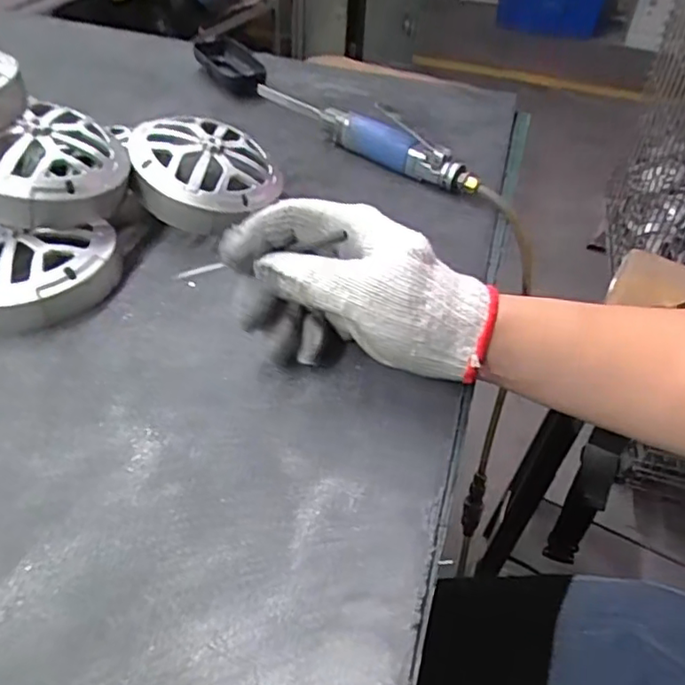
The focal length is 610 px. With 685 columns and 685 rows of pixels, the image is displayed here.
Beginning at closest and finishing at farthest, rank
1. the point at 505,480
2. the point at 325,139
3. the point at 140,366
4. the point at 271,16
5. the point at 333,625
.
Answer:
the point at 333,625, the point at 140,366, the point at 325,139, the point at 505,480, the point at 271,16

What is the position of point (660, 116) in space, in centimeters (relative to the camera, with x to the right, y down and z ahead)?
(82.5, -58.6, 157.0)

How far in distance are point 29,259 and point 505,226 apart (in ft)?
1.18

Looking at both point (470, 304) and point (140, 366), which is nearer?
point (470, 304)

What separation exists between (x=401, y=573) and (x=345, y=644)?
0.04m

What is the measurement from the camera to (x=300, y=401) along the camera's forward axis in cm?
36.4

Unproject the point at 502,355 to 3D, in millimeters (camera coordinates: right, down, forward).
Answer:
(92, 7, 346)

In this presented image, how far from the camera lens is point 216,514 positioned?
30.8 centimetres

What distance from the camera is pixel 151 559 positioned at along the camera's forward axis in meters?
0.29

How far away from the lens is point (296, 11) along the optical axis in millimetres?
1831

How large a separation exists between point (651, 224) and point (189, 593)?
4.740 ft

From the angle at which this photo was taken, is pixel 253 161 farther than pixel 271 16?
No

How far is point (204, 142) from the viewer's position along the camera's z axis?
46.4 cm

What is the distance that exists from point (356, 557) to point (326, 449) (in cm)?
6.5

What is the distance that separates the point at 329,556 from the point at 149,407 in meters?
0.14

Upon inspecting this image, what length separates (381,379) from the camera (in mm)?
378

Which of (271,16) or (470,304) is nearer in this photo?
(470,304)

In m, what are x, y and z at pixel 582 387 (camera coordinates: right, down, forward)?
(0.137, 0.026, 0.345)

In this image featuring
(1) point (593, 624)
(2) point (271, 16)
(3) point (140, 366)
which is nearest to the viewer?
(3) point (140, 366)

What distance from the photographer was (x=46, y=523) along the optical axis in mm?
299

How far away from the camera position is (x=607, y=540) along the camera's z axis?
3.130ft

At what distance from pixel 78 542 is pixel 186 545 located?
0.170ft

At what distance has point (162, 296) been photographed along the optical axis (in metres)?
0.42
